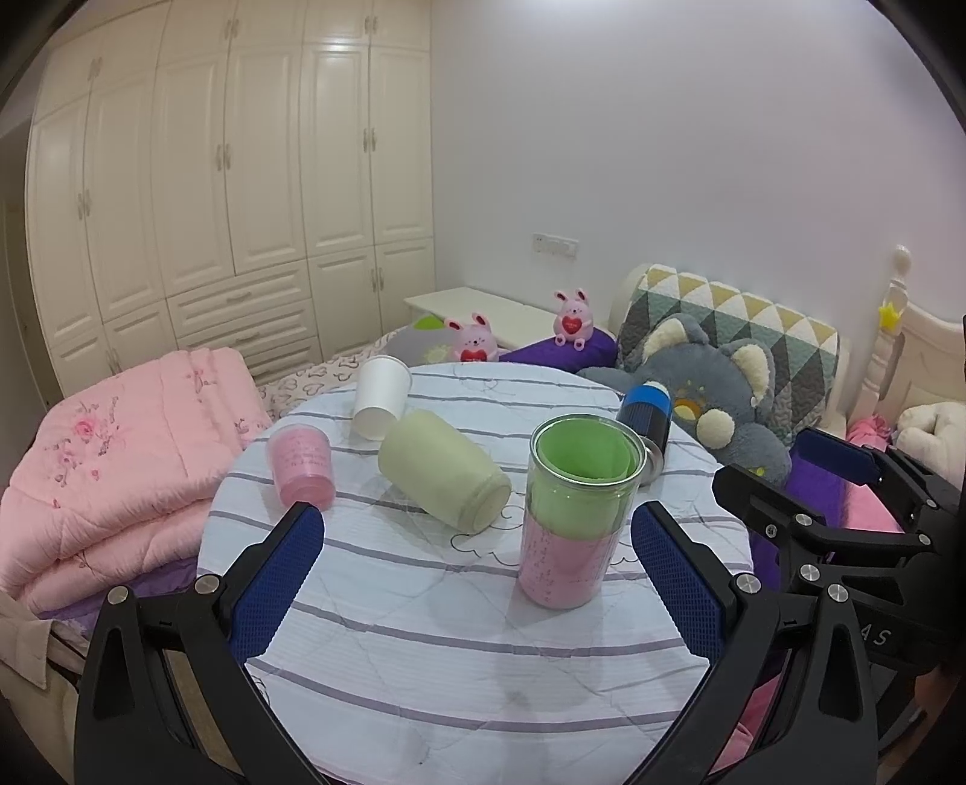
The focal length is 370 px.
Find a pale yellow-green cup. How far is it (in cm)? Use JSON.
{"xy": [445, 477], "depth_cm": 29.1}
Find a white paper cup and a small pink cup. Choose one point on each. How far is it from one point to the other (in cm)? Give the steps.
White paper cup: pixel (381, 396), depth: about 40.4 cm
Small pink cup: pixel (302, 463), depth: about 30.3 cm
Gap across the image: about 7.7 cm
Depth gap = 40.4 - 30.3 = 10.1 cm
Straight-line distance = sqrt(gap across the image^2 + depth gap^2) = sqrt(7.7^2 + 10.1^2) = 12.7 cm
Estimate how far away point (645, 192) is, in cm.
103.7
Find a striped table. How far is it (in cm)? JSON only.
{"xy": [421, 652], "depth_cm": 20.6}
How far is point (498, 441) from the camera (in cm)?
41.8
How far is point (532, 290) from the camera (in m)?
1.642
